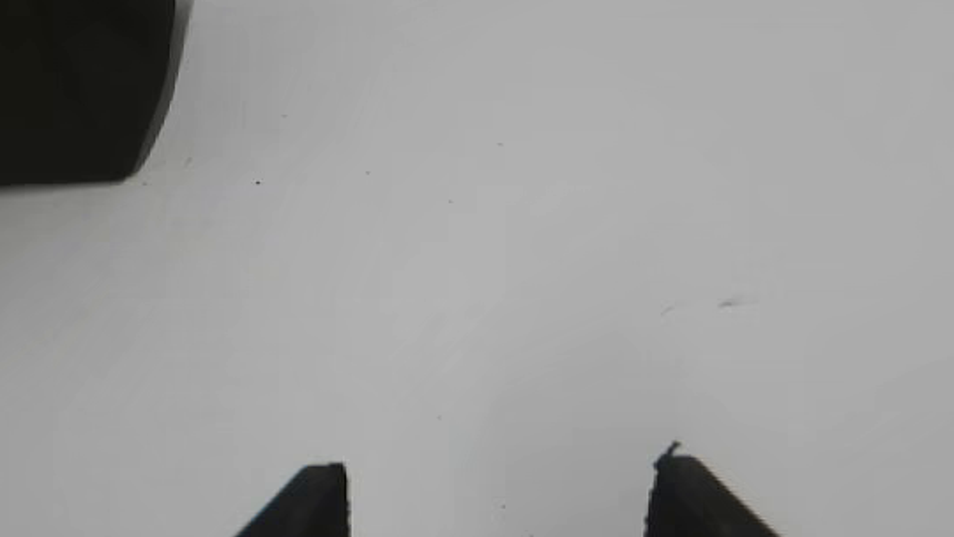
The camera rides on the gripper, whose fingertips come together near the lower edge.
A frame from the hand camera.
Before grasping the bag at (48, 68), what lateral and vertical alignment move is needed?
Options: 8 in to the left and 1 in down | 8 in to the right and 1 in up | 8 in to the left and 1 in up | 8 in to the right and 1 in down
8 in to the left and 1 in up
